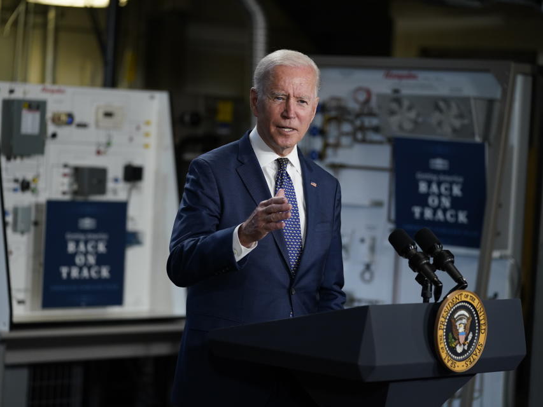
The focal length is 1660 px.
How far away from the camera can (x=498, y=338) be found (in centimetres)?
356

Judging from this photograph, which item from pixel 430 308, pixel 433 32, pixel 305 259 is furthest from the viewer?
pixel 433 32

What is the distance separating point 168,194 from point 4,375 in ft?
4.51

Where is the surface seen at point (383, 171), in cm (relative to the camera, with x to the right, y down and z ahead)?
(62, -18, 911)

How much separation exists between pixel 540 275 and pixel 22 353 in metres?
2.73

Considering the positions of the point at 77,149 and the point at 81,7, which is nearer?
the point at 77,149

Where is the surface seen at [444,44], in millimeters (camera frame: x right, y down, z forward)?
(1559, -1430, 14939)

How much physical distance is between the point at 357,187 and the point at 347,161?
0.17 metres

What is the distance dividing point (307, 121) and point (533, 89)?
14.8 feet

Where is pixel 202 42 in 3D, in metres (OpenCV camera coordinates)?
(-0.75, -1.73, 17.86)

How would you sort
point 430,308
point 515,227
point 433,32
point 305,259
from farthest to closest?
1. point 433,32
2. point 515,227
3. point 305,259
4. point 430,308

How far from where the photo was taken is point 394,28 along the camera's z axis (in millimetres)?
15025

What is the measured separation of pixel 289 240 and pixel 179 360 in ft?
1.36

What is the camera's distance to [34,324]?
8.41 meters

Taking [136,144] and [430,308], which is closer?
[430,308]

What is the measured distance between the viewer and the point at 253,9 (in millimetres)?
10422

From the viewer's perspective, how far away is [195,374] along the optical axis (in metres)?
4.04

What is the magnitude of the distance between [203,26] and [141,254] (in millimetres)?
9011

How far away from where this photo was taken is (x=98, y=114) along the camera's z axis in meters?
8.81

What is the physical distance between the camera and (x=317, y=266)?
4.26m

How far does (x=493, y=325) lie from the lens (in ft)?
11.6

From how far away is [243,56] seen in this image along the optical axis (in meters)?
18.2

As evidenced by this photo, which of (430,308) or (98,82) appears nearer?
(430,308)
